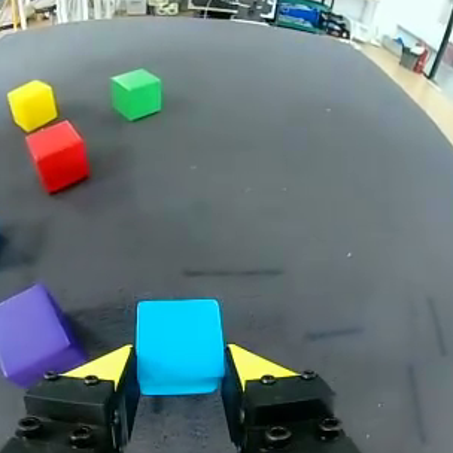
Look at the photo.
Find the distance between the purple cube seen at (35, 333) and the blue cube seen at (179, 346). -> 5.4 cm
